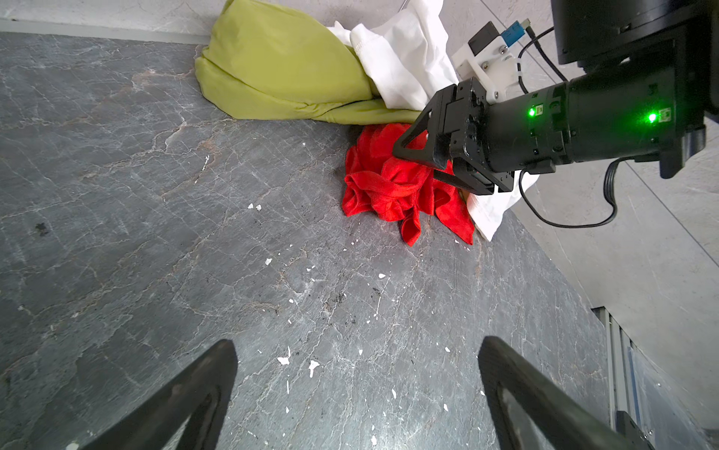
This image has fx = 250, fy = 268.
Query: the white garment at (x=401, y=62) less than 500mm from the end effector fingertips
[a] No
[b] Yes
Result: b
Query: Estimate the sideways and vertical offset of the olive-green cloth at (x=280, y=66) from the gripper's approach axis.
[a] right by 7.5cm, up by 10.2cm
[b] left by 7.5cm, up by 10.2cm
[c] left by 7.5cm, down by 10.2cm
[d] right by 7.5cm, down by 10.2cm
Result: b
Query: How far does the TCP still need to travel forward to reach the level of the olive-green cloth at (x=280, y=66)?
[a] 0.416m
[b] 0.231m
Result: b
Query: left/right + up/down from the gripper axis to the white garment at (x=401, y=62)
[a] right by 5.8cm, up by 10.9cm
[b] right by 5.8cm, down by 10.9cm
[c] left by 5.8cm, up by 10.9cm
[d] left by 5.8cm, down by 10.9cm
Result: a
